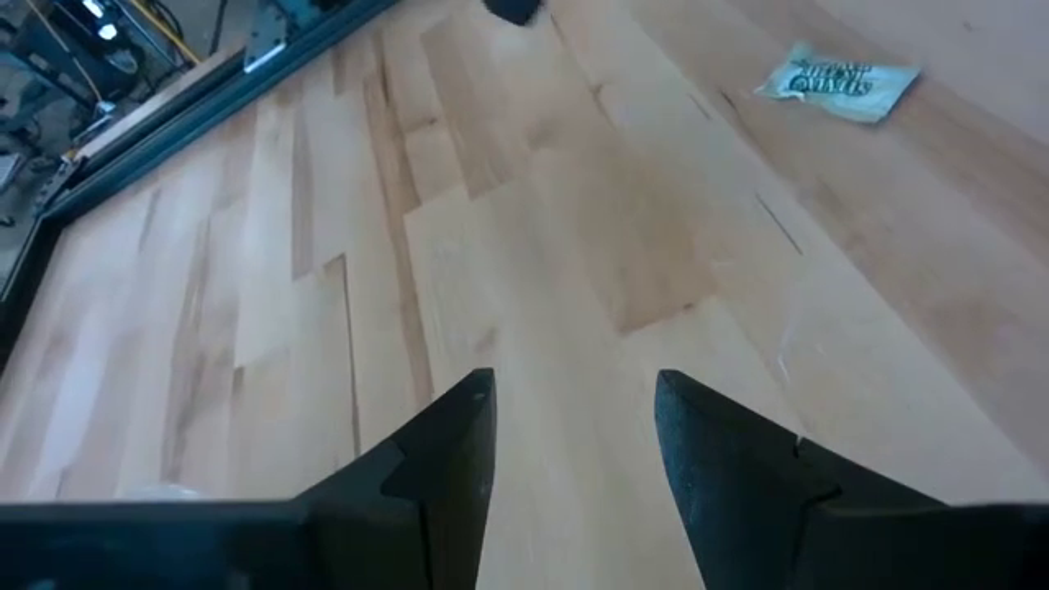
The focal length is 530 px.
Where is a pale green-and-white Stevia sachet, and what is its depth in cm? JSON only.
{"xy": [858, 89], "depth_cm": 22.3}
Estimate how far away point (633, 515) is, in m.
0.182
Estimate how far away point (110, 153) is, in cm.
55.3
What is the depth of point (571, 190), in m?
0.271
